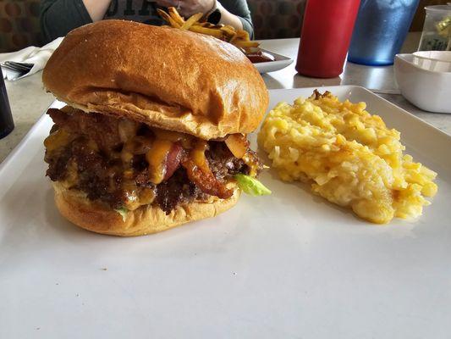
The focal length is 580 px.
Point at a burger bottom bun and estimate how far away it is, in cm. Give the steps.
Pixel: (134, 218)
Opposite edges: (58, 209), (229, 208)
Size in the image = √((229 − 58)² + (209 − 208)²) = 171 px
True size ≈ 9.2 cm
Depth = focal length × true size ÷ size in the image = 580 × 9.2 ÷ 171 = 31.2 cm
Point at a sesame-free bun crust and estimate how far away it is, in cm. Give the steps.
Pixel: (157, 78)
Opposite edges: (51, 58), (267, 100)
Size in the image = √((267 − 51)² + (100 − 58)²) = 220 px
True size ≈ 11.1 cm
Depth = focal length × true size ÷ size in the image = 580 × 11.1 ÷ 220 = 29.3 cm
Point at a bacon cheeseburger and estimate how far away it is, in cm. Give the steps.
Pixel: (151, 127)
Opposite edges: (46, 139), (261, 119)
Size in the image = √((261 − 46)² + (139 − 119)²) = 216 px
True size ≈ 11.4 cm
Depth = focal length × true size ÷ size in the image = 580 × 11.4 ÷ 216 = 30.6 cm
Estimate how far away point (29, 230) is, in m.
0.313
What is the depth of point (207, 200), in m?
0.323
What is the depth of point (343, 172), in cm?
34.7
